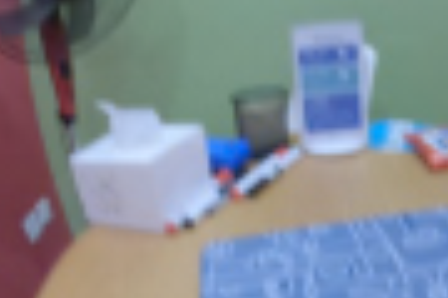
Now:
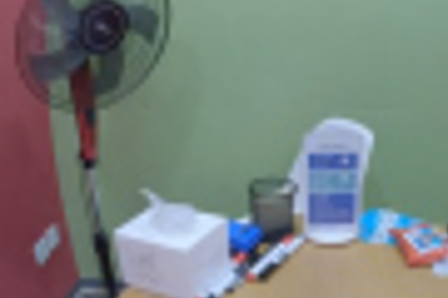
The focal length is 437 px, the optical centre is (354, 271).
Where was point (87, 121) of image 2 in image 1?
[61, 74]
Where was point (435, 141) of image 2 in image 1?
[444, 64]
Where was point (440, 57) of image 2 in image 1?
out of view
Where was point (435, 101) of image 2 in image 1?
[440, 21]
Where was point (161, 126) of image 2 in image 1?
[147, 78]
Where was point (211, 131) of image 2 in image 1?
[200, 76]
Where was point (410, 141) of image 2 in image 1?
[417, 66]
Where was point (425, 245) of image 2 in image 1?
out of view
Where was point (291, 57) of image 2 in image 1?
out of view
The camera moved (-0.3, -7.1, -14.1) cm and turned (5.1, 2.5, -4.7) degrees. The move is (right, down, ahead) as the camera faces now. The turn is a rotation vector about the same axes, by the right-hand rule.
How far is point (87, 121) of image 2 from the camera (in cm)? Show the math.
In image 1: (61, 74)
Lens distortion: too large to triangulate
Depth by eye: about 98.7 cm
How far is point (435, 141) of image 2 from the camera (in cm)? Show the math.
In image 1: (444, 64)
Lens distortion: too large to triangulate
Depth by eye: about 152.4 cm
